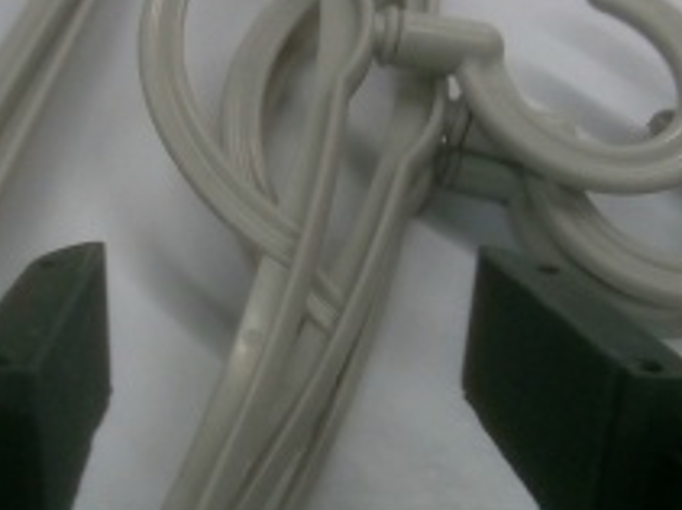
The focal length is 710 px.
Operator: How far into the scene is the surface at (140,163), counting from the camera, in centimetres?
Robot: 18.1 cm
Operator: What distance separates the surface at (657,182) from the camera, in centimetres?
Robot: 17.2 cm
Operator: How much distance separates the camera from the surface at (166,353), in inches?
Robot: 6.2 in
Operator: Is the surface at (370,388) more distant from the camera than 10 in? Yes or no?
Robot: No
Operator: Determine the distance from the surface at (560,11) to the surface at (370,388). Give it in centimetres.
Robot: 13.6 cm
